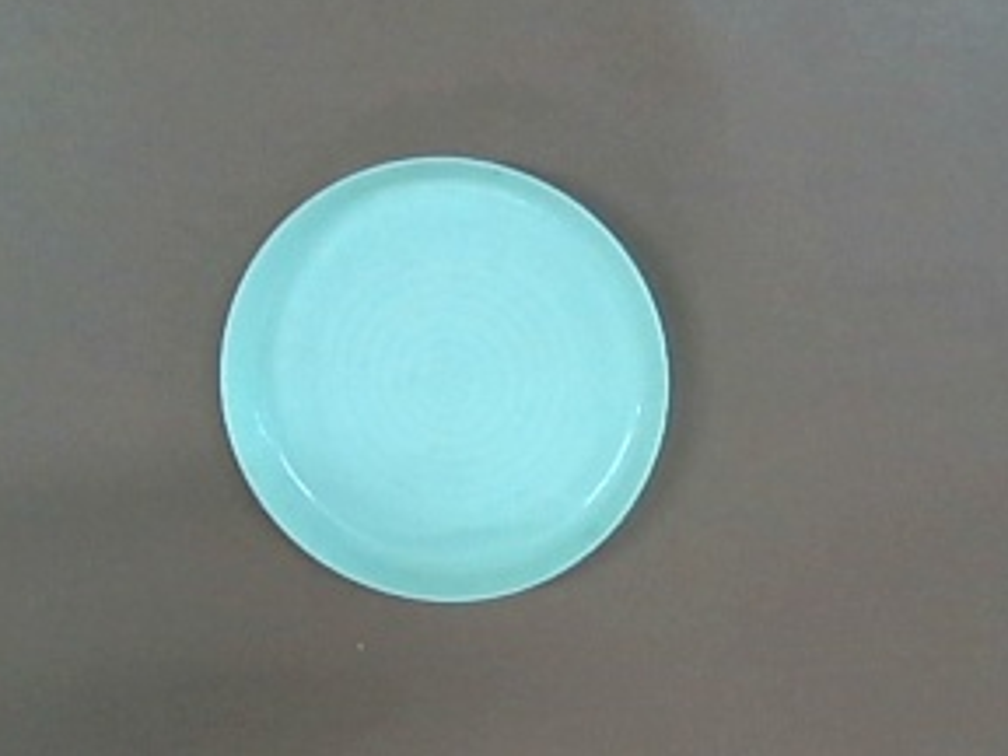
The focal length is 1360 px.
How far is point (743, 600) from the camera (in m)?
0.586
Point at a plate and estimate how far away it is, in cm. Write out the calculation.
Position in the image: (446, 341)
Endpoints: (222, 379), (666, 379)
Size in pixels = 666 − 222 = 444 px
Physical size ≈ 18.4 cm
Distance = focal length × physical size ÷ size in pixels = 1360 × 18.4 ÷ 444 = 56.4 cm
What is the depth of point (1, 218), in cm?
55.6
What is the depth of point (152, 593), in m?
0.587
